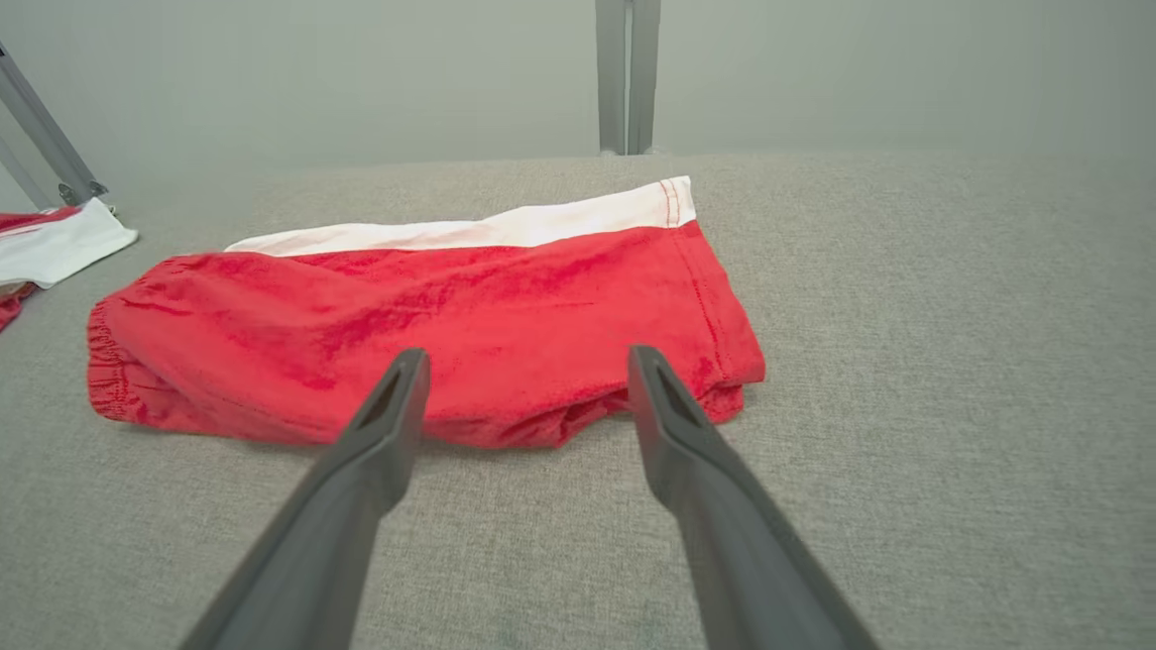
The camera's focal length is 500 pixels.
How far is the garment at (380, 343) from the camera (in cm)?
24.9
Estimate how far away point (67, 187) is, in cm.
89.8
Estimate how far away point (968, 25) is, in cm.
54.0
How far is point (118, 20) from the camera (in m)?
0.717
